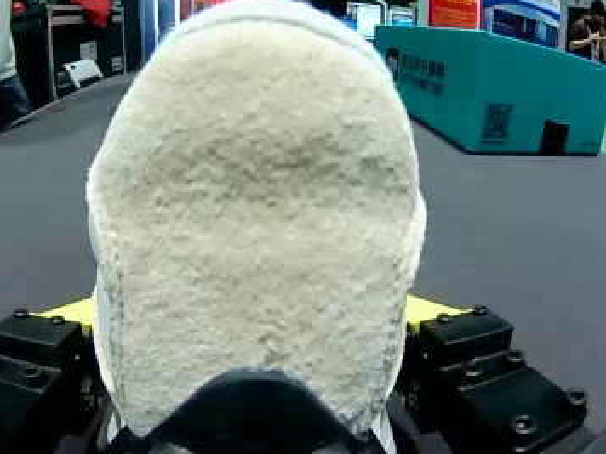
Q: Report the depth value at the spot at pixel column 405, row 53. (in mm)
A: 509 millimeters
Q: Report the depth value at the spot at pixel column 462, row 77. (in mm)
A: 373 millimeters
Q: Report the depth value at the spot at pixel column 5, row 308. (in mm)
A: 131 millimeters
